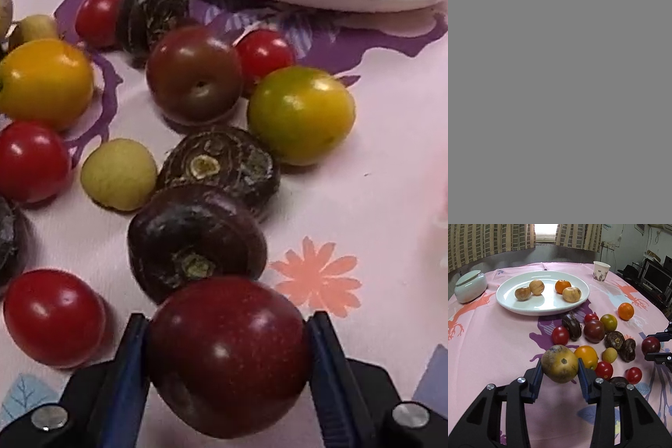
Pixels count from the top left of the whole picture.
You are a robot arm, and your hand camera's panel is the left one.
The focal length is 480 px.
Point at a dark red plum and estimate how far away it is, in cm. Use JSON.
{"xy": [227, 359], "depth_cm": 9.5}
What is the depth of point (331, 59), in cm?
22.6
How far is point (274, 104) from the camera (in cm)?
17.2
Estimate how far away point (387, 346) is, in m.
0.156
